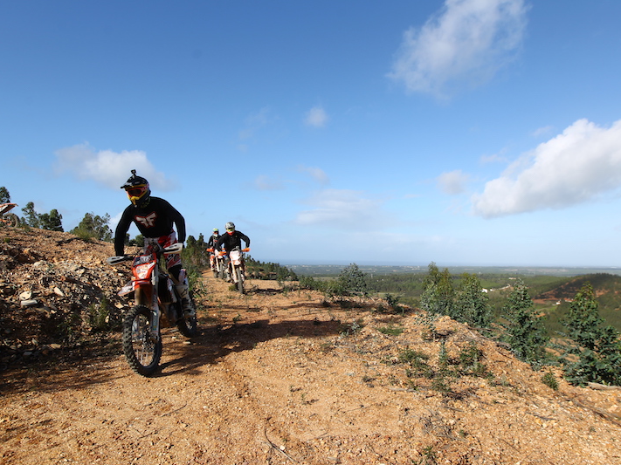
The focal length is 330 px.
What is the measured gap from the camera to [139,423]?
3315mm

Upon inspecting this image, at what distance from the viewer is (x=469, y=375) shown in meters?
4.90

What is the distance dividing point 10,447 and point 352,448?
2.91 meters

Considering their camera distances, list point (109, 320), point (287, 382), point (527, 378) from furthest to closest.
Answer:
point (109, 320) > point (527, 378) > point (287, 382)

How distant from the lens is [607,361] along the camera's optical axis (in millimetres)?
5733

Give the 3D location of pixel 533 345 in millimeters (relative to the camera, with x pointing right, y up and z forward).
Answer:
(6358, -3239, 9495)

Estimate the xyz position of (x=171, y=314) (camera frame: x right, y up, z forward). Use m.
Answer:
(-2.31, -1.37, 5.51)

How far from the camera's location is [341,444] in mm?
3004

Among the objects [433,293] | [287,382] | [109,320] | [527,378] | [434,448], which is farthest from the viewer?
[433,293]

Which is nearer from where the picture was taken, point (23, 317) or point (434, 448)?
point (434, 448)

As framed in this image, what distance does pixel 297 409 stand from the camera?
147 inches

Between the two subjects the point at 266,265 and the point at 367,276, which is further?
the point at 266,265

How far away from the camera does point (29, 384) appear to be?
13.6ft

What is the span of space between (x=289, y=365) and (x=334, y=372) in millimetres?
772

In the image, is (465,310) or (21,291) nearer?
(21,291)

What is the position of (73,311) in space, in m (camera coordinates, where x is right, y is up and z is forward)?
(-4.59, -1.54, 6.43)

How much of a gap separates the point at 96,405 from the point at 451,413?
3.93 metres

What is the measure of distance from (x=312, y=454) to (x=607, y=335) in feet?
20.8

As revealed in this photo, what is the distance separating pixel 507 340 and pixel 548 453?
803 cm

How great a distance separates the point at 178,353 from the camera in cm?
575

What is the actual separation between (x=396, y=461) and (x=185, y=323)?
464 cm

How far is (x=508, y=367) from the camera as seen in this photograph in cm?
566

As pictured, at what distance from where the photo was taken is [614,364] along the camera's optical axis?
5.77 meters
